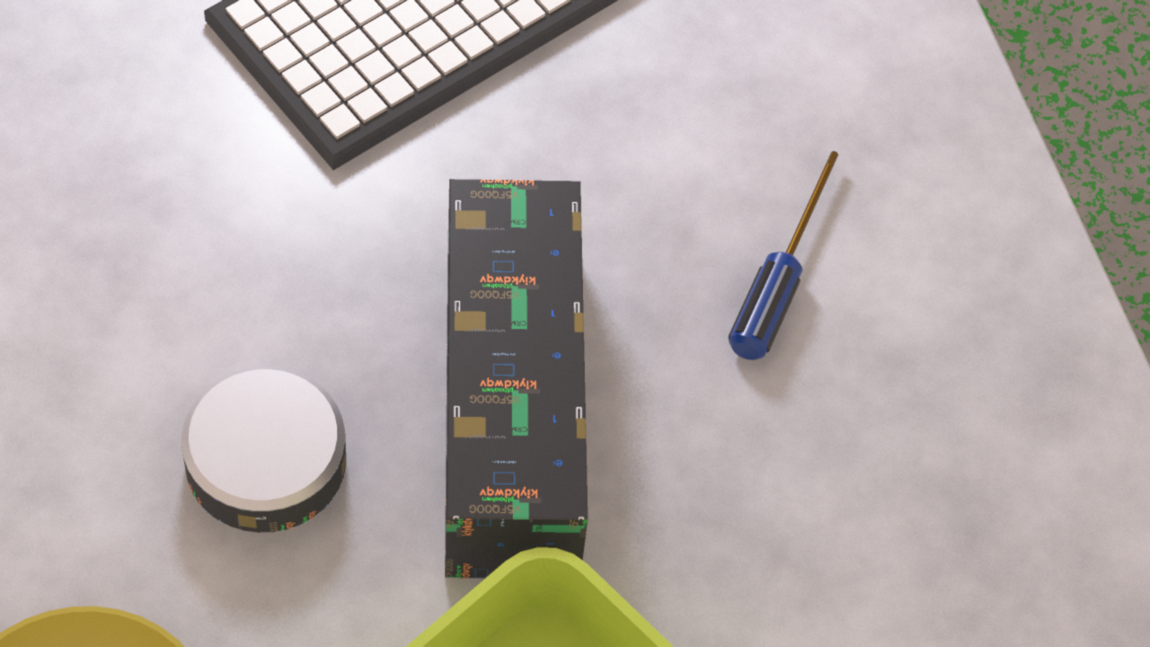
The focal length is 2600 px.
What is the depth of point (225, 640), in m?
1.332
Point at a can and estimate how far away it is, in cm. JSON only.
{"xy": [264, 449], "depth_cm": 134.9}
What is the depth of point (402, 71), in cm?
149.8
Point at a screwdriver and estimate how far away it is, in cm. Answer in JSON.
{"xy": [773, 288], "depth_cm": 142.9}
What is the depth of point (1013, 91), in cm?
153.4
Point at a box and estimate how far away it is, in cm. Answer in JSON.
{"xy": [514, 373], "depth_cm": 133.7}
